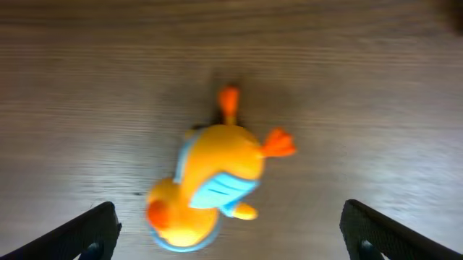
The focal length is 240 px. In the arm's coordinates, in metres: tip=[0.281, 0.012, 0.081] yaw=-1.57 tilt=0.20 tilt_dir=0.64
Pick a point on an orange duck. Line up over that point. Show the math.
Orange duck: pixel (206, 183)
Where the gripper would land: (239, 163)
Offset right in the image ≈ -0.019 m
Offset up in the image ≈ -0.012 m
Image right, in the arm's axes = (cos(yaw), sin(yaw)) = (cos(-1.57), sin(-1.57)) = (0.001, -1.000)
Image up, in the arm's axes = (-sin(yaw), cos(yaw)) = (1.000, 0.001)
Move = offset right × image right + offset up × image up = -0.019 × (0.001, -1.000) + (-0.012) × (1.000, 0.001) = (-0.012, 0.019) m
Target = tip + move = (0.281, 0.012) + (-0.012, 0.019) = (0.269, 0.031) m
Length of the move = √((-0.012)² + 0.019²) = 0.022 m
Lined up before moving (within 0.02 m)? 0.022 ≥ 0.02, so no
